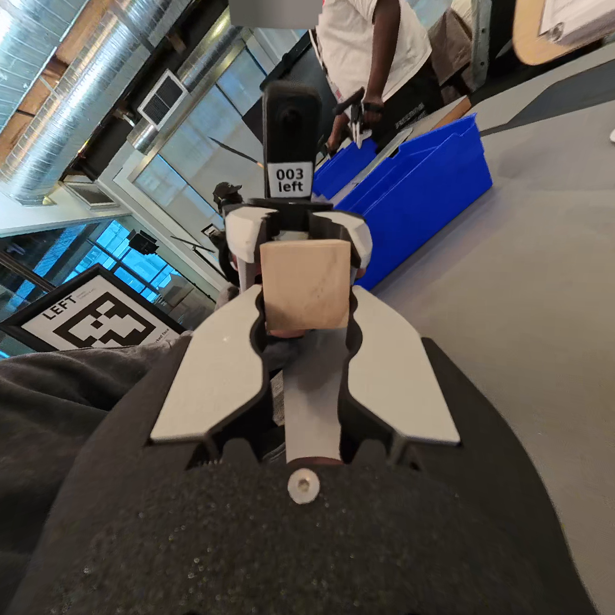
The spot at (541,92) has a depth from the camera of 1.6 feet.
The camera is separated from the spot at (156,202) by 15.7 feet.
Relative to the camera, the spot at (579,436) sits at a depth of 0.5 feet.
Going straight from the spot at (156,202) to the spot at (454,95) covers 16.4 feet.
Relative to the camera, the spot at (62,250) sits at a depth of 13.1 feet.
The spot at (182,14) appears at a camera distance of 10.2 feet.
